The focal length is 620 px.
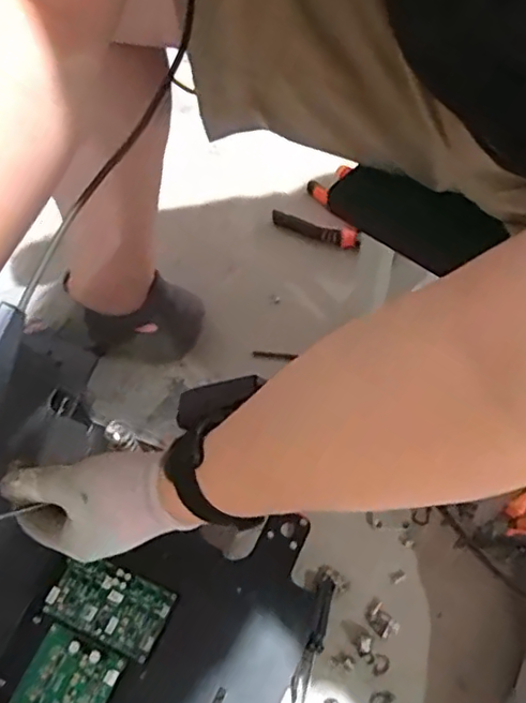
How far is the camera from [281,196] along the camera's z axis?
99.1 cm

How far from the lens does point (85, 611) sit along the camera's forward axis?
57.0cm

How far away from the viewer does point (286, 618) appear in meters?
0.52

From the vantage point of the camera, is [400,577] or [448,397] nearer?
[448,397]

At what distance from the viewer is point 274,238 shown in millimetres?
951

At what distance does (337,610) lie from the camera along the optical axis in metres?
0.61

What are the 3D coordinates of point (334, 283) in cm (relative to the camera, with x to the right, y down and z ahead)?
(10.3, -9.4, 88.7)

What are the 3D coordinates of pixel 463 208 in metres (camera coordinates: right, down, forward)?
(0.167, -0.118, 0.523)

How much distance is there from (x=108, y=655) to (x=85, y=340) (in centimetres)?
37.9

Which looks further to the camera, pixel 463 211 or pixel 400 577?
pixel 400 577

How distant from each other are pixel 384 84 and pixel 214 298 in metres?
0.46

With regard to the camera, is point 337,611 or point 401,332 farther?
point 337,611

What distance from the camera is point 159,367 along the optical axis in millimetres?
825

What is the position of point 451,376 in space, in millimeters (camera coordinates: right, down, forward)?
(77, 11, 252)

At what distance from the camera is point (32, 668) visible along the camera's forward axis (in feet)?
1.81

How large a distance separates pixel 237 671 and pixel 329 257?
1.919ft

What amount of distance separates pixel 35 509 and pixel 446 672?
0.42 m

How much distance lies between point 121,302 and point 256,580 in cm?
35.6

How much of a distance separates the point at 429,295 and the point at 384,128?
26.2 cm

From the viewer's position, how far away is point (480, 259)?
265mm

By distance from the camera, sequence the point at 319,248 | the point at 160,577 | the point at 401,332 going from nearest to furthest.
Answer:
1. the point at 401,332
2. the point at 160,577
3. the point at 319,248

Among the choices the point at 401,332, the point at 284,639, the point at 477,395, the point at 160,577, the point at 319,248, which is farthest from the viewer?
the point at 319,248

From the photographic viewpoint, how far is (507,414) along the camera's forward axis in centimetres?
23.6
